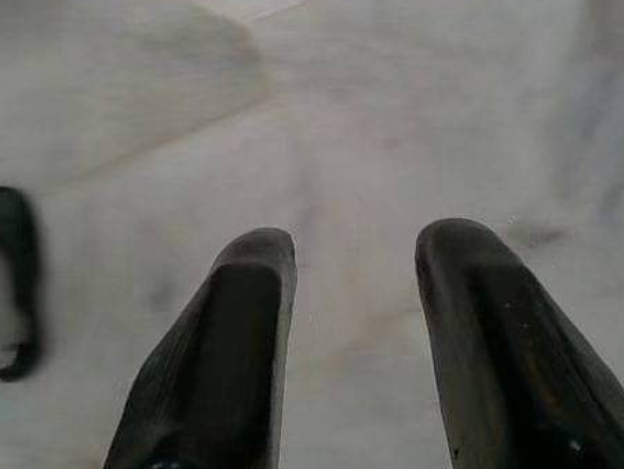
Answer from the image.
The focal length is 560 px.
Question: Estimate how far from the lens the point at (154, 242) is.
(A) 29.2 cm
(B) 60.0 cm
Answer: B

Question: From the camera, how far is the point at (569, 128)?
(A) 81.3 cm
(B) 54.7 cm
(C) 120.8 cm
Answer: A

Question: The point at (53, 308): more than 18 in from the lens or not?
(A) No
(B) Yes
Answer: B

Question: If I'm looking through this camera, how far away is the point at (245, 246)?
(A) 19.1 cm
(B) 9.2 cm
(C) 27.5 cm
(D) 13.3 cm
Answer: B

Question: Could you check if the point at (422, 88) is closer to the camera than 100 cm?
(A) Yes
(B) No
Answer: A

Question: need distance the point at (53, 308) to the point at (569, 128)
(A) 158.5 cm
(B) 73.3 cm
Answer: B

